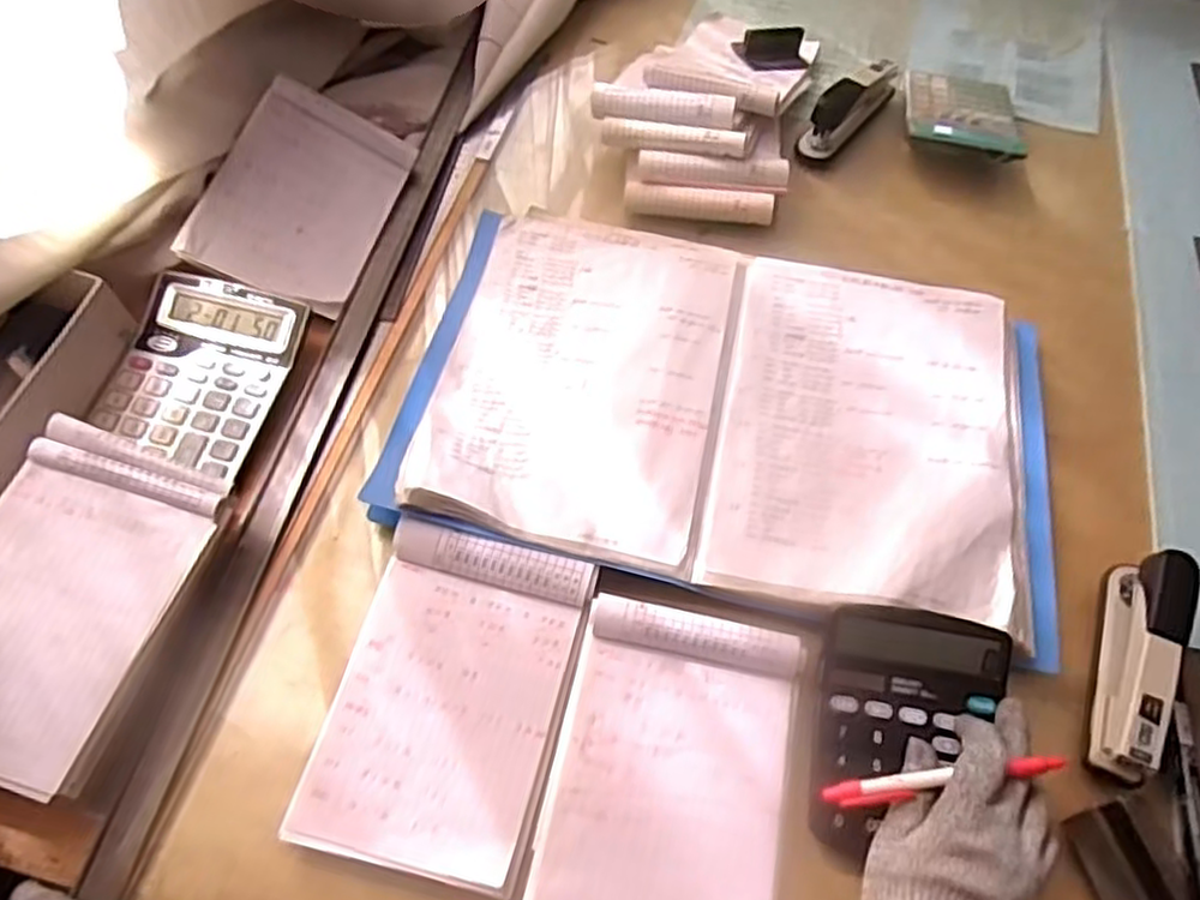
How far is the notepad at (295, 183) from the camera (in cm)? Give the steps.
Edges: (345, 107), (251, 286)
Physical size parallel to the image plane ≈ 17.9 cm
Size in the image = √((345 - 251)² + (286 - 107)²) = 202 px
Focal length ≈ 810 px
Depth = focal length · physical size / size in the image = 810 · 17.9 / 202 = 71.8 cm
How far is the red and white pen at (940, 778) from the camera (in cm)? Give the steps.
Edges: (820, 800), (1066, 764)
Physical size parallel to the image plane ≈ 14.1 cm
Size in the image = √((1066 - 820)² + (800 - 764)²) = 249 px
Depth = focal length · physical size / size in the image = 810 · 14.1 / 249 = 45.9 cm
